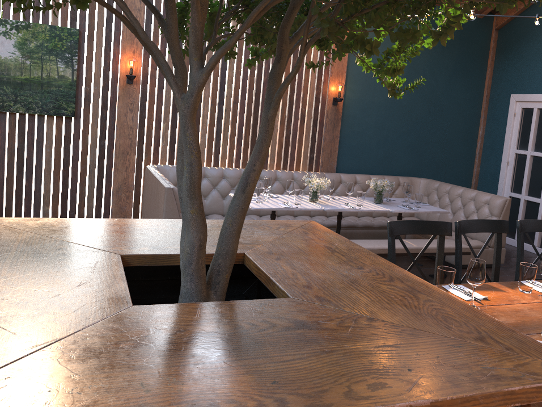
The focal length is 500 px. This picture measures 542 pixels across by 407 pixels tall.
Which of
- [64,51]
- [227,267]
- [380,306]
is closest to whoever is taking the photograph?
[380,306]

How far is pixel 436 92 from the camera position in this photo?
294 inches

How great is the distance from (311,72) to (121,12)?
99.3 inches

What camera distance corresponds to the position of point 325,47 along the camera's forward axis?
8.71 feet

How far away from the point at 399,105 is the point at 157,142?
140 inches

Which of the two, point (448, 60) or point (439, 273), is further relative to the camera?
point (448, 60)

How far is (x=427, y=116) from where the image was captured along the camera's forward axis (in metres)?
7.50

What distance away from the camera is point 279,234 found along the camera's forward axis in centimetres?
257

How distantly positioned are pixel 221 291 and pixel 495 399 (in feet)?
3.12

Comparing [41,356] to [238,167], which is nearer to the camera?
[41,356]

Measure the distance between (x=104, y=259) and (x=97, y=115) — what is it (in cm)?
432

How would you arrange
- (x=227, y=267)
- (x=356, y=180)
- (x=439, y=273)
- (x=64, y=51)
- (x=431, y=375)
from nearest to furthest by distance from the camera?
1. (x=431, y=375)
2. (x=227, y=267)
3. (x=439, y=273)
4. (x=64, y=51)
5. (x=356, y=180)

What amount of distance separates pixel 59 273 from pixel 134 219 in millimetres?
867

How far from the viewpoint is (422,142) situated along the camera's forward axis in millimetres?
7552

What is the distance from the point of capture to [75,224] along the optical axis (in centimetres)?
239

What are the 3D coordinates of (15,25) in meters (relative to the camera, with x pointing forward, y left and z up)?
(5.28, 2.76, 1.91)

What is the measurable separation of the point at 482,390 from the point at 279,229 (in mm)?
1545

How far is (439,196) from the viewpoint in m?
6.95

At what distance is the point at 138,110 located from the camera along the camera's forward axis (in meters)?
5.96

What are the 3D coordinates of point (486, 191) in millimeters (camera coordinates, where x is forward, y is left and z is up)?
(7861, -3370, 189)

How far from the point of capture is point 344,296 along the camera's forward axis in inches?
69.8

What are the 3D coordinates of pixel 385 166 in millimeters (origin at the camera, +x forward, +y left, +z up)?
(7402, -1691, 555)

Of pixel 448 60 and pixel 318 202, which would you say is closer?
pixel 318 202
